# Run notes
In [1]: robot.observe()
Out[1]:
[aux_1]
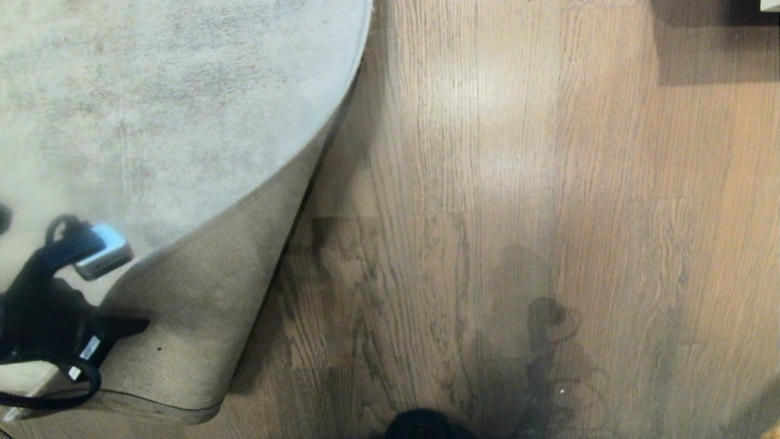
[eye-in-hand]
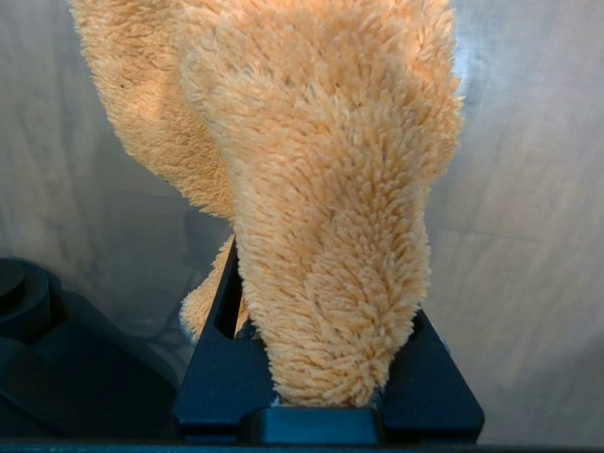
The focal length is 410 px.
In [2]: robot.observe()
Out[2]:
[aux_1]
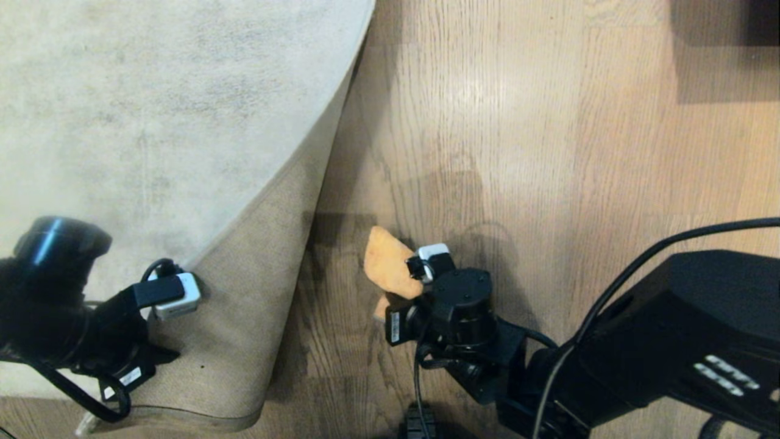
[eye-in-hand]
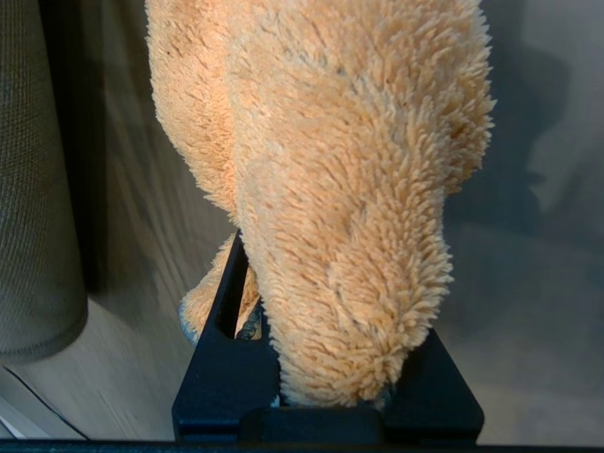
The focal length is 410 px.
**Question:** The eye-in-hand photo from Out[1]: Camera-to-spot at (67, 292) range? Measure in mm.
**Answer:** 490 mm

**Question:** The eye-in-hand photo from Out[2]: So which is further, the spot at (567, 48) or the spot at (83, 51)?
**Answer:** The spot at (83, 51)

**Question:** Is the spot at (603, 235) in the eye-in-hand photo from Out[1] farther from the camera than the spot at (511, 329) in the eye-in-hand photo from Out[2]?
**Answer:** Yes

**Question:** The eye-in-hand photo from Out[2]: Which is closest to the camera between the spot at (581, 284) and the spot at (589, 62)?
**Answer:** The spot at (589, 62)

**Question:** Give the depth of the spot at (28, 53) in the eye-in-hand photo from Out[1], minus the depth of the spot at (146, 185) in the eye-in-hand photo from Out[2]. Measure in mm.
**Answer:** 116 mm

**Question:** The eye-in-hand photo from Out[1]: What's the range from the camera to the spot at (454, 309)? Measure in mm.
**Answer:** 488 mm

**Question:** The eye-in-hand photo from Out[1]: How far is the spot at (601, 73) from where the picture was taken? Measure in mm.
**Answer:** 387 mm

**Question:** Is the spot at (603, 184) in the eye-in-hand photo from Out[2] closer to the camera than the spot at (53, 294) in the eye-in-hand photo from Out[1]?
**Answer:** Yes

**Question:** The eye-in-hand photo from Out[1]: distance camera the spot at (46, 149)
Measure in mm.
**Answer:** 420 mm

